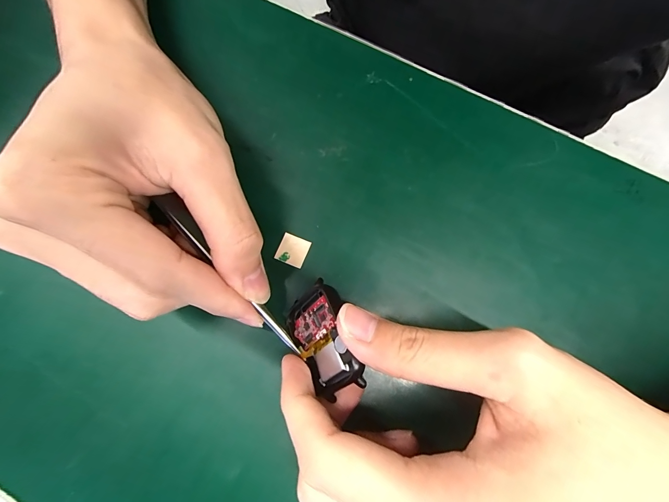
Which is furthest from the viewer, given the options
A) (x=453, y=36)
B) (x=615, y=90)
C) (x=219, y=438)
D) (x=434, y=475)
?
(x=615, y=90)

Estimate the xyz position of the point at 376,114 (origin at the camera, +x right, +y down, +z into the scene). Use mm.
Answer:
(25, -80, 191)

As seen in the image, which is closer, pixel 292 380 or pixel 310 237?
pixel 292 380

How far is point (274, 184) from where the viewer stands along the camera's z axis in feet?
0.597

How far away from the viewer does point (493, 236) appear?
0.174 meters

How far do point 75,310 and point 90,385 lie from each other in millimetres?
39

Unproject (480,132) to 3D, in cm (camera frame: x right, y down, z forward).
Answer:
(8.4, -6.8, 18.8)

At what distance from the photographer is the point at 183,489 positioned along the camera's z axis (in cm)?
15.2

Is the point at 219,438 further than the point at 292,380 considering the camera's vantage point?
Yes

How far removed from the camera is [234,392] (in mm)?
162

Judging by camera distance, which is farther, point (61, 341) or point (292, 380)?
point (61, 341)

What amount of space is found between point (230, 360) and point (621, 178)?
230 mm

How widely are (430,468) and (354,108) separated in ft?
0.581

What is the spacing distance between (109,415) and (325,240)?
137 mm

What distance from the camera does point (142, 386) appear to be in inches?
6.45

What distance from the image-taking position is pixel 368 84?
0.195 metres

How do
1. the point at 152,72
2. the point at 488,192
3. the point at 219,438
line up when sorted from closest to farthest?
1. the point at 152,72
2. the point at 219,438
3. the point at 488,192

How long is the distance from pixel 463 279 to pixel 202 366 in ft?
0.461

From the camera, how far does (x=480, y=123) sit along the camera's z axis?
0.190 meters

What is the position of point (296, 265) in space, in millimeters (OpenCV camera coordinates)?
(-20, 8, 173)

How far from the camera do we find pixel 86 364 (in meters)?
0.166

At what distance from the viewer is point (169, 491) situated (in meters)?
0.152

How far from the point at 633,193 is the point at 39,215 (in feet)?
0.864
